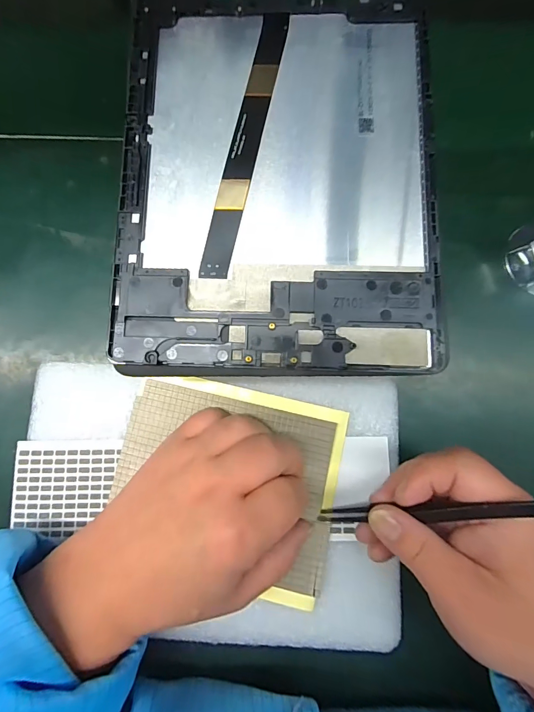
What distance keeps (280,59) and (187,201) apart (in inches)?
3.48

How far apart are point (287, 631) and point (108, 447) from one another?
160 millimetres

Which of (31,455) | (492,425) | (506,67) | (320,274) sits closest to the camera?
(320,274)

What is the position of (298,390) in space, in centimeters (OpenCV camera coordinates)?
(2.1, 2.2, 25.5)

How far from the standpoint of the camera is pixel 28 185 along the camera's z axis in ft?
0.869

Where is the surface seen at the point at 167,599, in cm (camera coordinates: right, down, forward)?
(-4.9, 11.6, 18.8)

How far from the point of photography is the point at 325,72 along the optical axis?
0.174 metres

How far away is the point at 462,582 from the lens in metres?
0.200

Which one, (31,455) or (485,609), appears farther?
(31,455)

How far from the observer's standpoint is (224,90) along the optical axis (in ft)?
0.567

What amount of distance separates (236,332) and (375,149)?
0.111m

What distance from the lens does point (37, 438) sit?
0.808 ft

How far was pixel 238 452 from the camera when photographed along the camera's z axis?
0.673 ft

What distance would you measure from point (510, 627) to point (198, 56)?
317mm

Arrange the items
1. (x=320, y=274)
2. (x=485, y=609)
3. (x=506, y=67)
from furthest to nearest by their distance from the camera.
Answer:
(x=506, y=67)
(x=485, y=609)
(x=320, y=274)

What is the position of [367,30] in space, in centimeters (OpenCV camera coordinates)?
(5.1, -16.6, 17.4)

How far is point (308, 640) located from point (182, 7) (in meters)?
0.371

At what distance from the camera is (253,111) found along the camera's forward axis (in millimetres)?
172

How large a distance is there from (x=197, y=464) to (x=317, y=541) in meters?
0.100

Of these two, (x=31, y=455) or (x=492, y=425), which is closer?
(x=31, y=455)

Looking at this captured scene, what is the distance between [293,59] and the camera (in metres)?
0.174

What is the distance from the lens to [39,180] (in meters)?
0.264

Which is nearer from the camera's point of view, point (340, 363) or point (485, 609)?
point (340, 363)
